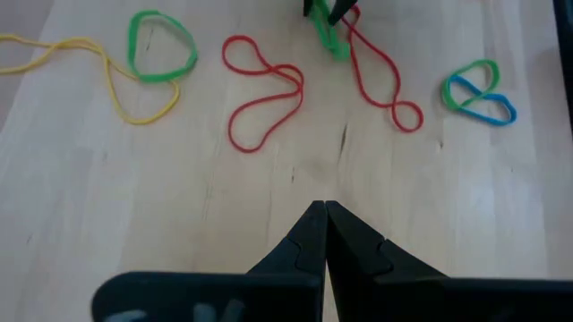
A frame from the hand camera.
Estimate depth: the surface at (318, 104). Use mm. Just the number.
237

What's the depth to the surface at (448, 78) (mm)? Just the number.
263

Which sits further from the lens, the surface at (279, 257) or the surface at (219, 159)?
surface at (219, 159)

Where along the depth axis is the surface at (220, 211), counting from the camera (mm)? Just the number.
204

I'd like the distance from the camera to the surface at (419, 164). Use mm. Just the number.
240

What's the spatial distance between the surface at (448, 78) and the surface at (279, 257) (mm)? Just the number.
267

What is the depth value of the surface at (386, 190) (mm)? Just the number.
229

